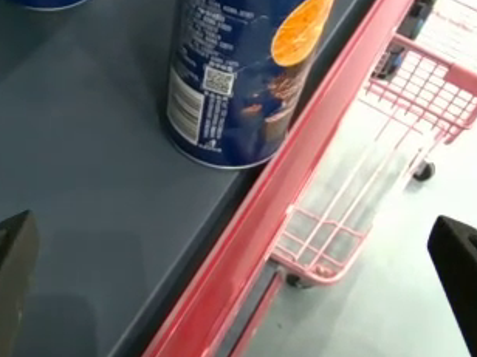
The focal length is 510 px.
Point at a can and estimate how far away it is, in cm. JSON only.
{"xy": [253, 13], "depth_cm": 18.4}
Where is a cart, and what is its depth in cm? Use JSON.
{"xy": [422, 104], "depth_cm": 73.1}
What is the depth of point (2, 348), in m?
0.10
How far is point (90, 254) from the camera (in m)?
0.23
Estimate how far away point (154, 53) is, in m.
0.28
